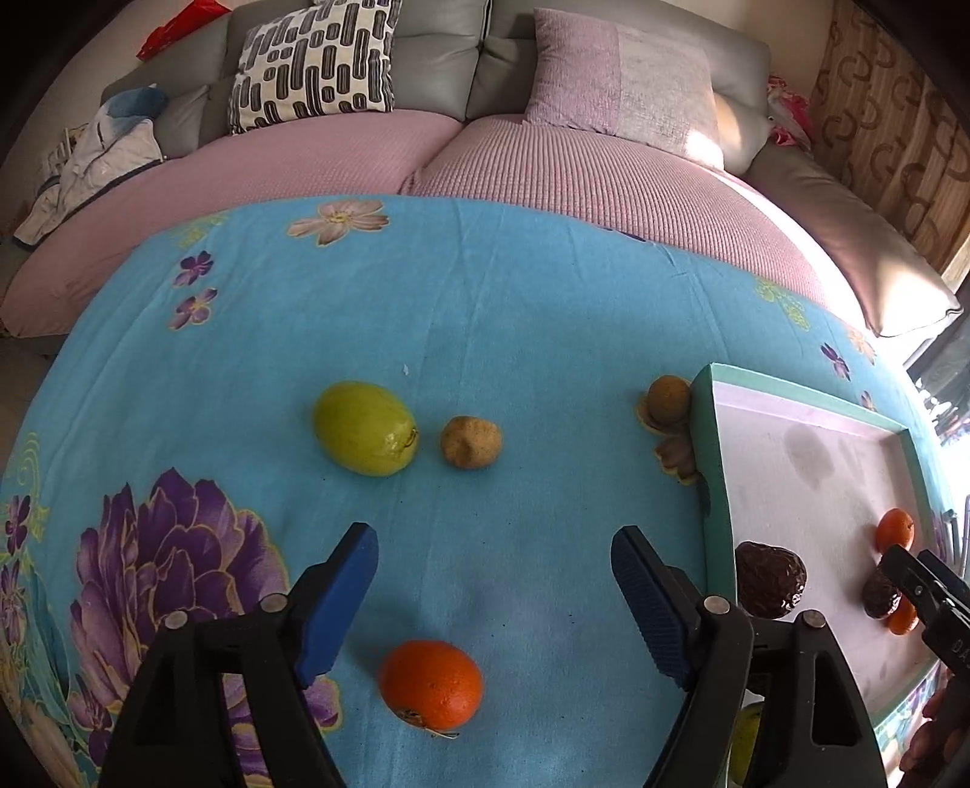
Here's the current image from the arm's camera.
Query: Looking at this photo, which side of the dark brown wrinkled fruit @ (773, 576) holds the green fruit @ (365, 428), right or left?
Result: left
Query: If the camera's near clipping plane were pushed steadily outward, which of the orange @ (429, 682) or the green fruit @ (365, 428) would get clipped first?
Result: the orange
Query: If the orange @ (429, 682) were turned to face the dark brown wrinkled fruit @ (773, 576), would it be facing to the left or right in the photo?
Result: right
